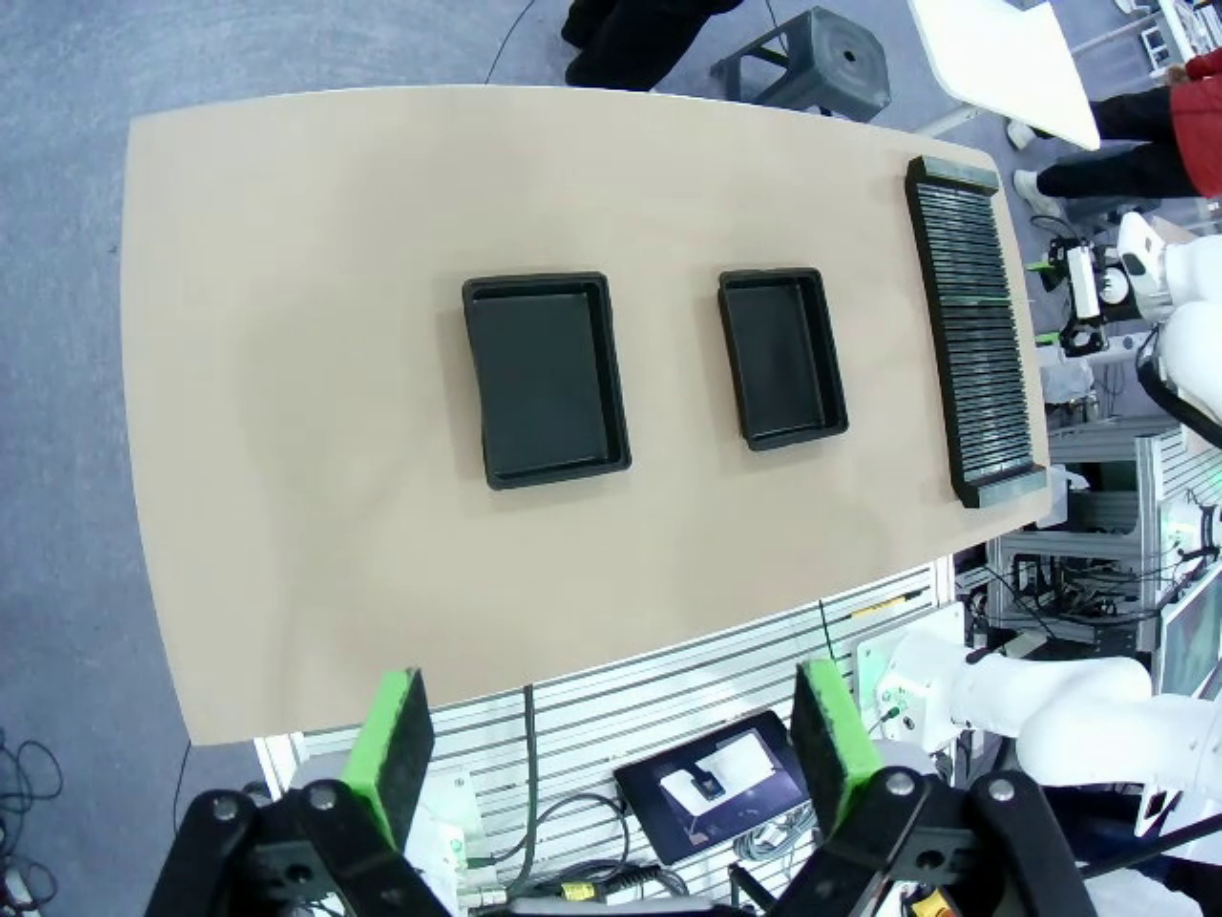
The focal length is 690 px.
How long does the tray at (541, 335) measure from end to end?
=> 7.5 inches
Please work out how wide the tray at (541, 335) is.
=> 5.2 inches
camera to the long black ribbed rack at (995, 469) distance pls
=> 34.0 inches
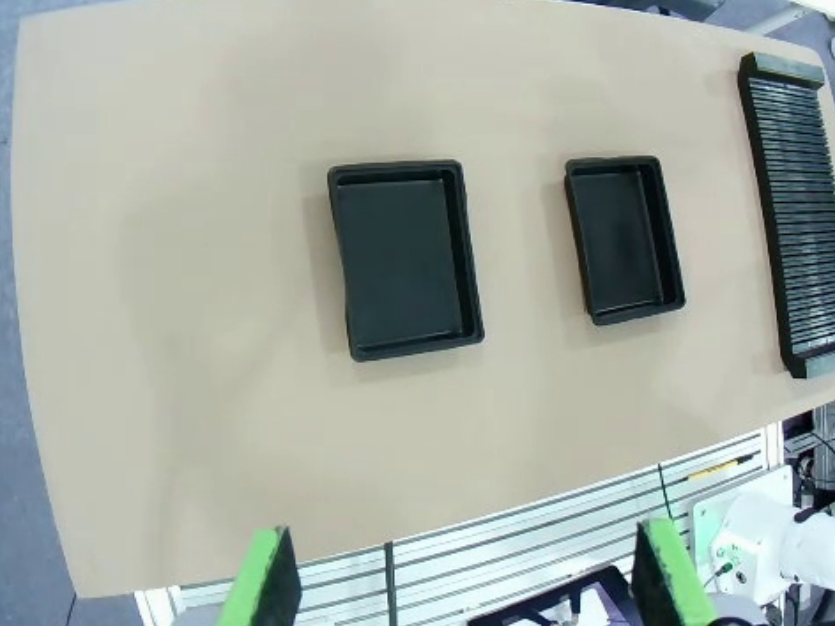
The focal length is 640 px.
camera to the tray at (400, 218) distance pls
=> 25.2 inches
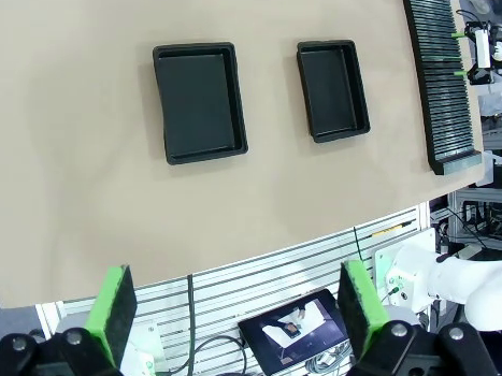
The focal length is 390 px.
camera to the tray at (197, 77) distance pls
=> 25.2 inches
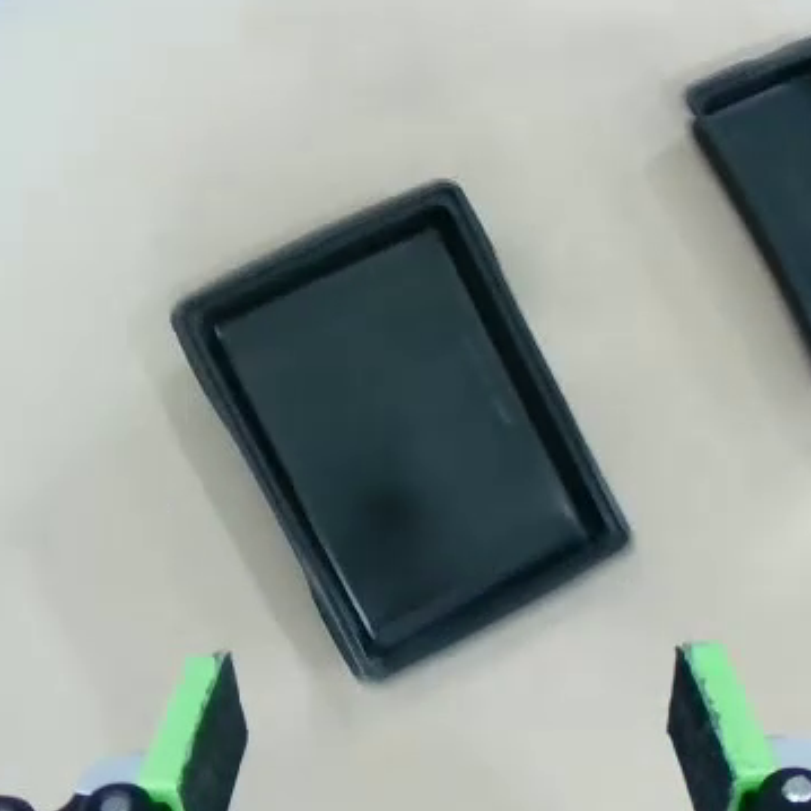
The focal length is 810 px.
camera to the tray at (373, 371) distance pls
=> 14.6 inches
